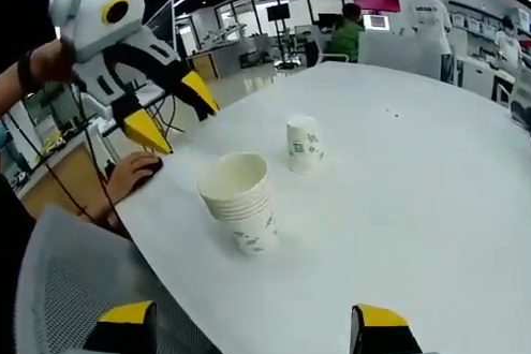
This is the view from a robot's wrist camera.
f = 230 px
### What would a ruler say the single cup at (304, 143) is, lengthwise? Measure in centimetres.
It's about 10 cm long.

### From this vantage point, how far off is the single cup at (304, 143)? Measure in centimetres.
34 cm from the camera.

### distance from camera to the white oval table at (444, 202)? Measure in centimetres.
The camera is 25 cm from the white oval table at (444, 202).

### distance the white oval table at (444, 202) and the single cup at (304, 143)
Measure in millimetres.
Roughly 248 mm in a straight line.

